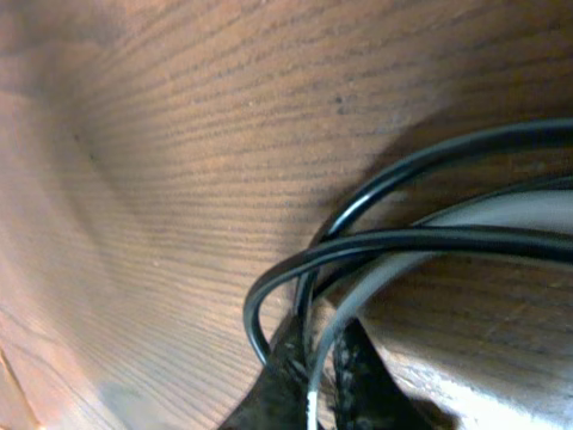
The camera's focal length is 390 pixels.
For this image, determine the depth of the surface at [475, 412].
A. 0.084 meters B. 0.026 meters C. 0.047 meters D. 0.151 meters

A. 0.084 meters

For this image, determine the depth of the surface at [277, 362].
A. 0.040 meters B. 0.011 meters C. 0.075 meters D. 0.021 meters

C. 0.075 meters

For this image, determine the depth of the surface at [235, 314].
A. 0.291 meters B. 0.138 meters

B. 0.138 meters

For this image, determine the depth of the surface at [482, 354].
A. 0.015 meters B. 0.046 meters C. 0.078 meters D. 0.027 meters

C. 0.078 meters

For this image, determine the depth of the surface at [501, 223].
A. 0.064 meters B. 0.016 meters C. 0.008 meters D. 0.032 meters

A. 0.064 meters

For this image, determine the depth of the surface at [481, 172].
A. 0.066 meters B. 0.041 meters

A. 0.066 meters

